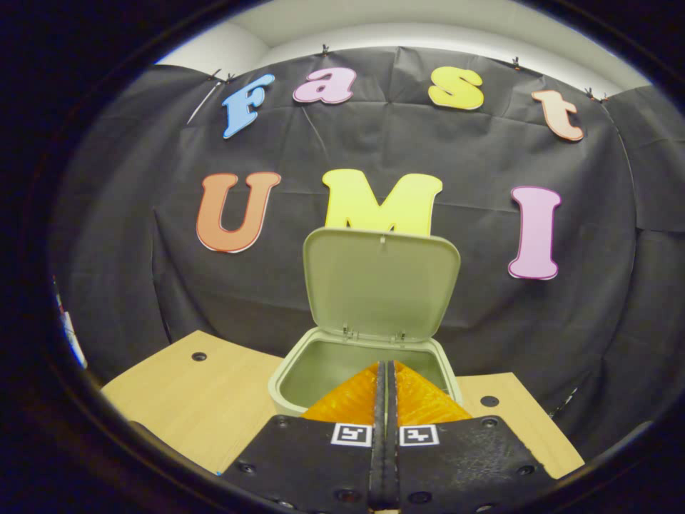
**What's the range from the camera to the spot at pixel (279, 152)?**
67 centimeters

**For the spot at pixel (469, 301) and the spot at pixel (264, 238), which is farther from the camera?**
the spot at pixel (264, 238)

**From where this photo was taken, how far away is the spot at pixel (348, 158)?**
64 centimeters

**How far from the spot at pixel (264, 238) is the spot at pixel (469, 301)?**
63 centimeters

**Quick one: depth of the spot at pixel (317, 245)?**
29 centimeters

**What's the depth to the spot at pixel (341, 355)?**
33 centimeters

